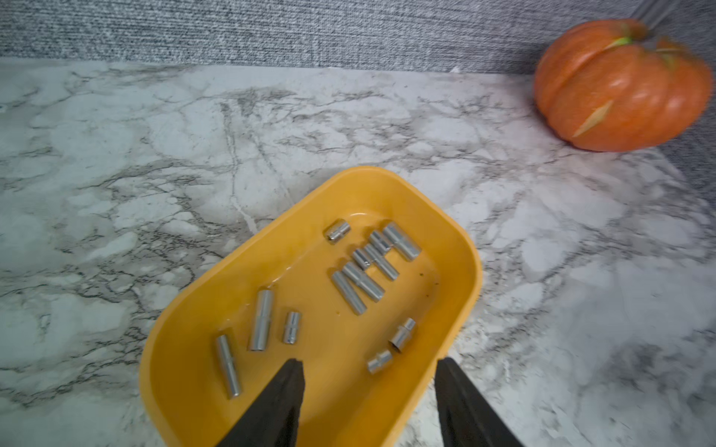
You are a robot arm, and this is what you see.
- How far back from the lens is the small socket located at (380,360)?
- 22.1 cm.
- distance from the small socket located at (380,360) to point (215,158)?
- 27.2 cm.
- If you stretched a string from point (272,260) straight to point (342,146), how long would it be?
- 17.4 cm.
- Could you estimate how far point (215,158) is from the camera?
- 28.9 cm.
